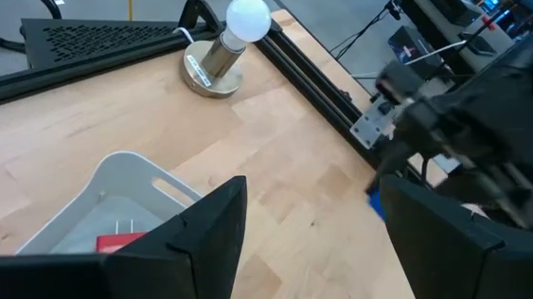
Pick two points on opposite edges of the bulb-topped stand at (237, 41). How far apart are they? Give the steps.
Physical size ≈ 15.9 cm
Edge pixels: (192, 89), (269, 9)
Apparent size = √((269 - 192)² + (89 - 9)²) = 111 px
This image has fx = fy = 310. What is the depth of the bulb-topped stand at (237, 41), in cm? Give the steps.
Distance from the camera = focal length × physical size / apparent size = 310 × 15.9 / 111 = 44.4 cm
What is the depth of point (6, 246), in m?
0.262
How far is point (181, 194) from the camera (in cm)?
34.7
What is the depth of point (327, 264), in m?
0.408
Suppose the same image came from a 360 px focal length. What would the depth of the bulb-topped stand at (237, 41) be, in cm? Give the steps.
Distance from the camera = focal length × physical size / apparent size = 360 × 15.9 / 111 = 51.6 cm
